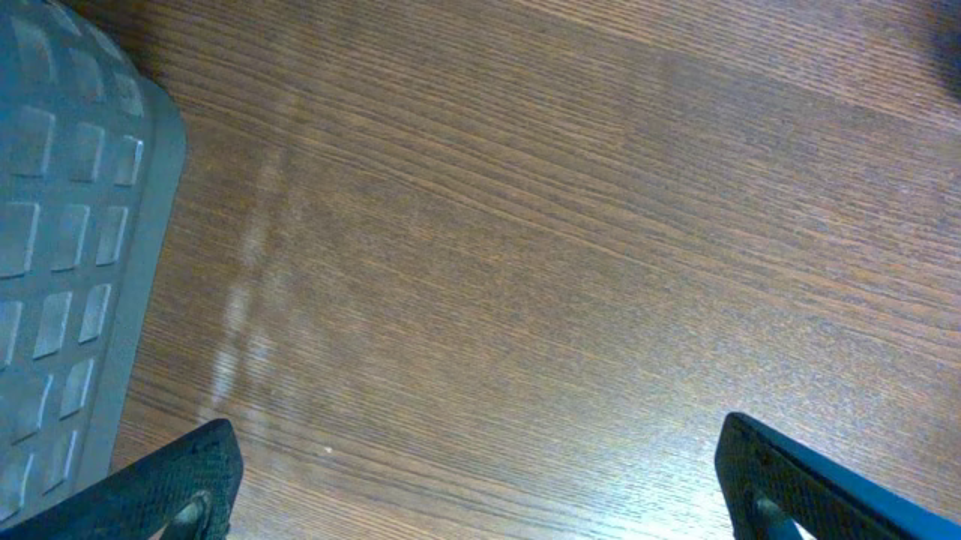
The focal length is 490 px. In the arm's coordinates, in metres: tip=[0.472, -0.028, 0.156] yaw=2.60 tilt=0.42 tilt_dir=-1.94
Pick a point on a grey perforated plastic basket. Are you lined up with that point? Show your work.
Grey perforated plastic basket: pixel (92, 126)
Where the gripper would land: (503, 323)
Offset right in the image ≈ -0.157 m
Offset up in the image ≈ 0.086 m
Image right, in the arm's axes = (cos(yaw), sin(yaw)) = (cos(2.60), sin(2.60)) = (-0.857, 0.516)
Image up, in the arm's axes = (-sin(yaw), cos(yaw)) = (-0.516, -0.857)
Move = offset right * image right + offset up * image up = -0.157 * (-0.857, 0.516) + 0.086 * (-0.516, -0.857) = (0.090, -0.155) m
New position = tip + move = (0.472, -0.028) + (0.090, -0.155) = (0.562, -0.183) m
Distance to move = sqrt(0.090^2 + (-0.155)^2) = 0.179 m
Lined up (within 0.02 m)? 0.179 >= 0.02, so no
